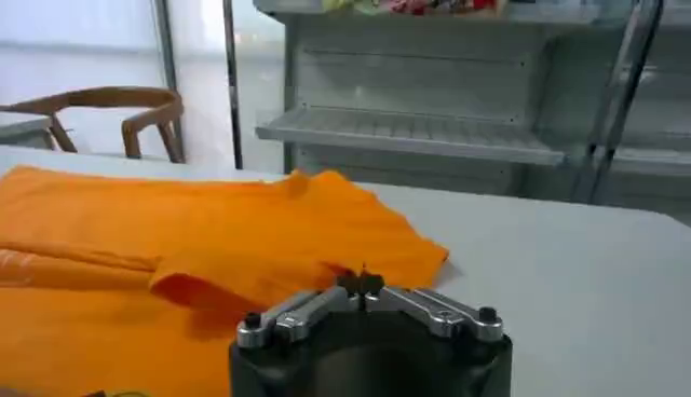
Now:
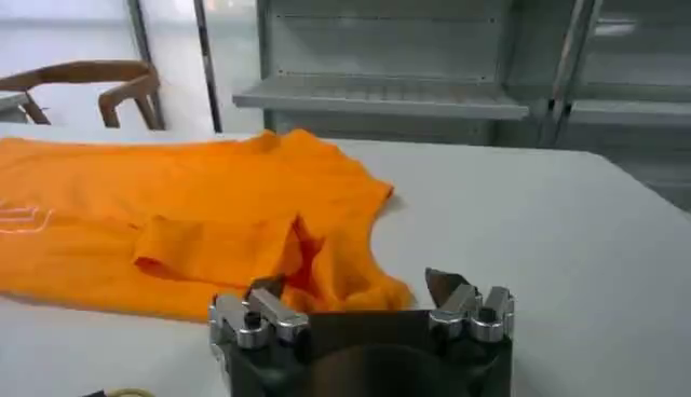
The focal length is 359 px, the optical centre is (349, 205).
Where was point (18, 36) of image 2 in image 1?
[54, 61]
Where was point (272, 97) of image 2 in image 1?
[296, 131]
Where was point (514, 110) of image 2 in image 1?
[548, 155]
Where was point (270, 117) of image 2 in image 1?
[290, 148]
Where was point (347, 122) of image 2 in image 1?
[368, 158]
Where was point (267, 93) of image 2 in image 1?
[290, 126]
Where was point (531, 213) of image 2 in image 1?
[616, 289]
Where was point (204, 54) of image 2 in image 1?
[231, 85]
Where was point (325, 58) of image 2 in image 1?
[350, 94]
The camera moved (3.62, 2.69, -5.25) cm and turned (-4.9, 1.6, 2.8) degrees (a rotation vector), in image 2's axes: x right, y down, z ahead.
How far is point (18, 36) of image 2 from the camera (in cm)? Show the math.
In image 1: (54, 61)
Lens distortion: small
With the camera's turn undone = (54, 61) rotated by (4.9, -1.6, -2.8) degrees = (17, 36)
Parallax in x = 17 - 18 = -1 px, too small to triangulate
Depth by eye: about 175.9 cm
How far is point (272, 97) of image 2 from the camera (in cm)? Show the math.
In image 1: (296, 131)
Lens distortion: small
With the camera's turn undone = (296, 131) rotated by (4.9, -1.6, -2.8) degrees = (280, 101)
Parallax in x = 280 - 272 = 8 px, too small to triangulate
Depth by eye: about 111.5 cm
